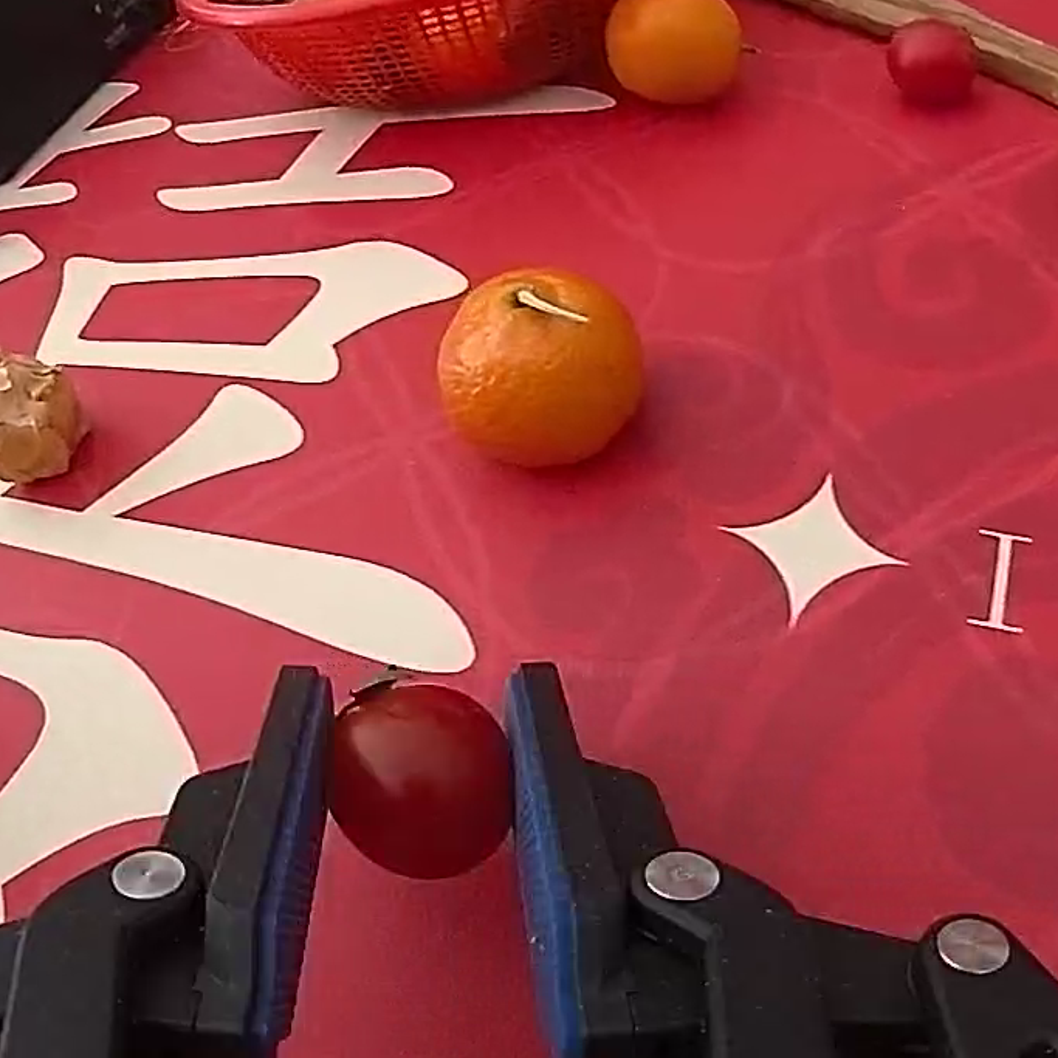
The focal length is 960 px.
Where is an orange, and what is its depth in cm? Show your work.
Position in the image: (542, 349)
Edges: (437, 367), (643, 367)
Apparent size = 643 - 437 = 206 px
Actual size ≈ 3.4 cm
Depth = focal length * actual size / apparent size = 960 * 3.4 / 206 = 15.8 cm
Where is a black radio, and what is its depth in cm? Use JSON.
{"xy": [17, 20], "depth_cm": 31.5}
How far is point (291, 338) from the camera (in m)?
0.214
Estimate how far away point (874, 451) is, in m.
0.150
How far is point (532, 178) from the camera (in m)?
0.228
